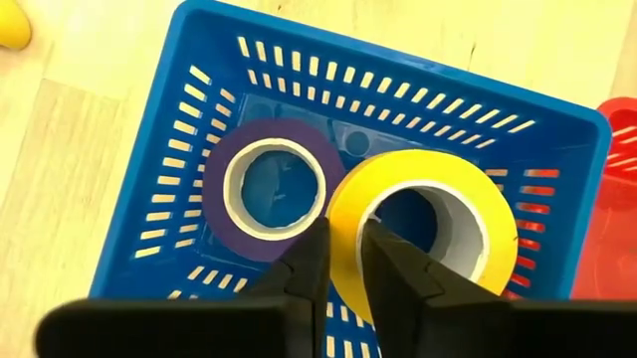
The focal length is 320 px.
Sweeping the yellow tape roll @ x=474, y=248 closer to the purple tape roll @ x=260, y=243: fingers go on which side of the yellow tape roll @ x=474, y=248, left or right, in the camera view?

right

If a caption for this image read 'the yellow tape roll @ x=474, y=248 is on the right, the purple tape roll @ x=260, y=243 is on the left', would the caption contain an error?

no

